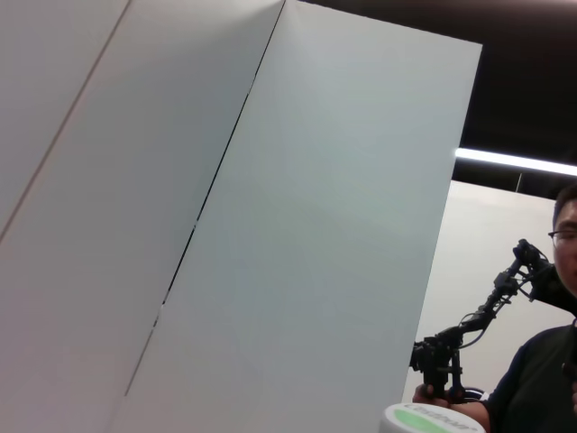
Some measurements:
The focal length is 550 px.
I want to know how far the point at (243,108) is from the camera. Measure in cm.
About 101.6 cm from the camera.
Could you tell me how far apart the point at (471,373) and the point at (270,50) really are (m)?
I get 2.139 m.
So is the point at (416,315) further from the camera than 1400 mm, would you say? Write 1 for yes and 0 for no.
0
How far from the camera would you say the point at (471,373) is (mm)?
Close to 2659 mm.
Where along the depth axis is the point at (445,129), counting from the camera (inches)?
Maybe 38.4 in.
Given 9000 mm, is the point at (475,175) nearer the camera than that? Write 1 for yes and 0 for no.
1
